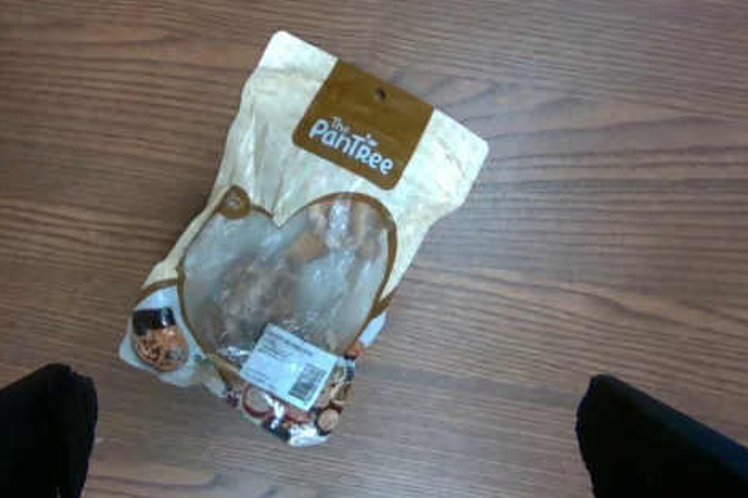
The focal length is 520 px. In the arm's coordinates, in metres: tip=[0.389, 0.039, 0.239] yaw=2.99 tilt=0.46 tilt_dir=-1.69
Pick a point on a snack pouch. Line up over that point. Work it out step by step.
Snack pouch: at (352, 163)
Where the gripper would land: (335, 270)
Gap right in the picture ≈ 0.009 m
Gap up in the picture ≈ 0.064 m
Picture right, in the arm's axes = (cos(yaw), sin(yaw)) = (cos(2.99), sin(2.99)) = (-0.989, 0.151)
Picture up, in the arm's axes = (-sin(yaw), cos(yaw)) = (-0.151, -0.989)
Move = gap right * picture right + gap up * picture up = 0.009 * (-0.989, 0.151) + 0.064 * (-0.151, -0.989) = (-0.019, -0.062) m
Target = tip + move = (0.389, 0.039) + (-0.019, -0.062) = (0.370, -0.023) m
Distance to move = sqrt((-0.019)^2 + (-0.062)^2) = 0.065 m
Lined up before the move (within 0.02 m)? 0.065 >= 0.02, so no
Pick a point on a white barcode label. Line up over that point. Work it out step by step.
White barcode label: at (288, 366)
Where the gripper would land: (335, 270)
Gap right in the picture ≈ -0.027 m
Gap up in the picture ≈ -0.056 m
Picture right, in the arm's axes = (cos(yaw), sin(yaw)) = (cos(2.99), sin(2.99)) = (-0.989, 0.151)
Picture up, in the arm's axes = (-sin(yaw), cos(yaw)) = (-0.151, -0.989)
Move = gap right * picture right + gap up * picture up = -0.027 * (-0.989, 0.151) + (-0.056) * (-0.151, -0.989) = (0.035, 0.051) m
Target = tip + move = (0.389, 0.039) + (0.035, 0.051) = (0.424, 0.090) m
Distance to move = sqrt(0.035^2 + 0.051^2) = 0.062 m
Lined up before the move (within 0.02 m)? 0.062 >= 0.02, so no
